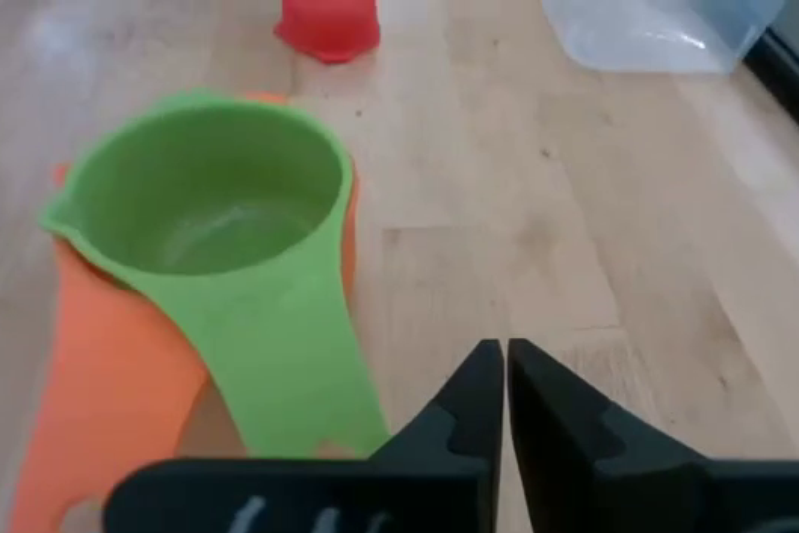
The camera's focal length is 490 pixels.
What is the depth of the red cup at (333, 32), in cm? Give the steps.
Actual size ≈ 6.1 cm
Endpoints: (275, 32), (378, 32)
Size in pixels = 378 - 275 = 103 px
Depth = focal length · actual size / size in pixels = 490 · 6.1 / 103 = 29.0 cm
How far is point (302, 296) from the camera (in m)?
0.12
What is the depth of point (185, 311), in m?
0.11
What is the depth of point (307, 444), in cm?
10.7
